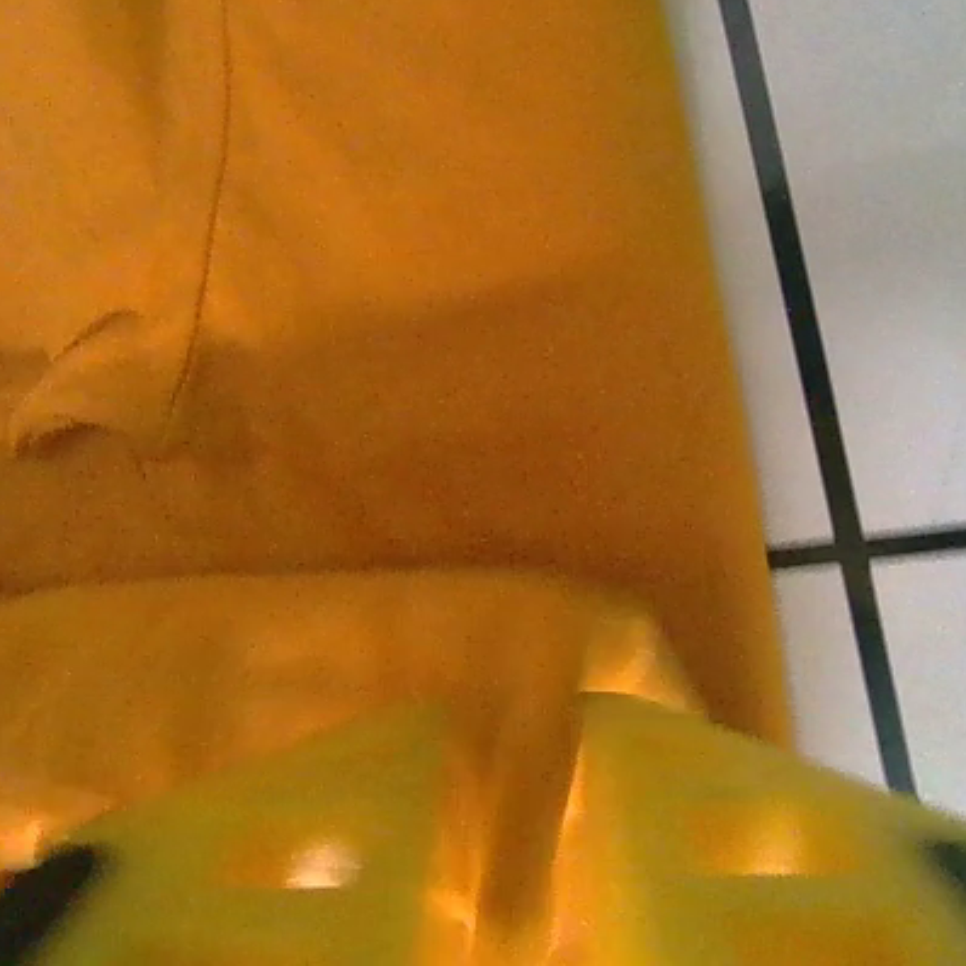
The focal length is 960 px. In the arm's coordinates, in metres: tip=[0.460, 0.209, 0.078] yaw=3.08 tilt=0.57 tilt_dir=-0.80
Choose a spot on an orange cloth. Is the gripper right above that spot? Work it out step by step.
Orange cloth: at (243, 226)
Spot straight below the gripper: (635, 622)
Error right in the image ≈ -0.067 m
Error up in the image ≈ 0.057 m
Image right, in the arm's axes = (cos(yaw), sin(yaw)) = (cos(3.08), sin(3.08)) = (-0.998, 0.062)
Image up, in the arm's axes = (-sin(yaw), cos(yaw)) = (-0.062, -0.998)
Move = error right × image right + error up × image up = -0.067 × (-0.998, 0.062) + 0.057 × (-0.062, -0.998) = (0.063, -0.061) m
Target = tip + move = (0.460, 0.209) + (0.063, -0.061) = (0.523, 0.148) m
Length of the move = √(0.063² + (-0.061)²) = 0.088 m
Lined up (within 0.02 m)? 0.088 ≥ 0.02, so no
